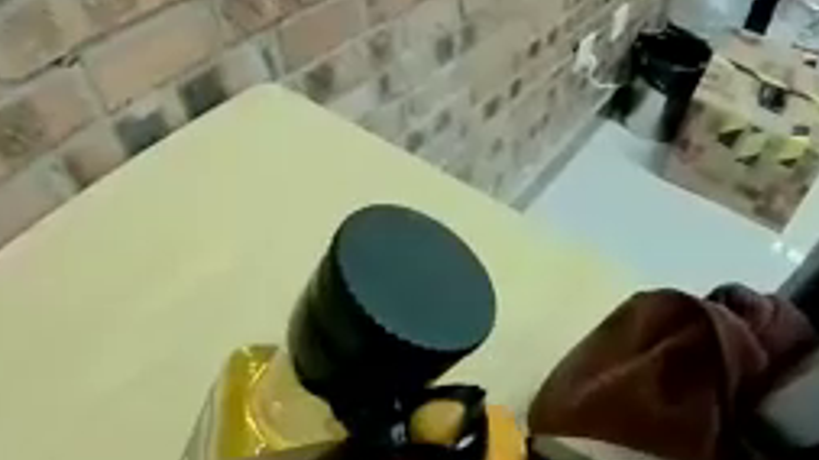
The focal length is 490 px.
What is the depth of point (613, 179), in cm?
143.2
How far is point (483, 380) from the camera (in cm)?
25.9
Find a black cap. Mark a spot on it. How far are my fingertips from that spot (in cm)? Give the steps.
Where the fingertips would meet: at (477, 432), depth ≈ 11.0 cm
Black cap: at (396, 302), depth ≈ 8.1 cm
Ahead = object depth − fingertip depth = 8.1 − 11.0 = -2.9 cm
Right of the fingertips ≈ -1.6 cm
Down from the fingertips ≈ -3.8 cm
Total distance = √(ahead² + right² + down²) = √((-2.9)² + (-1.6)² + (-3.8)²) = 5.0 cm
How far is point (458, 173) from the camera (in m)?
0.93
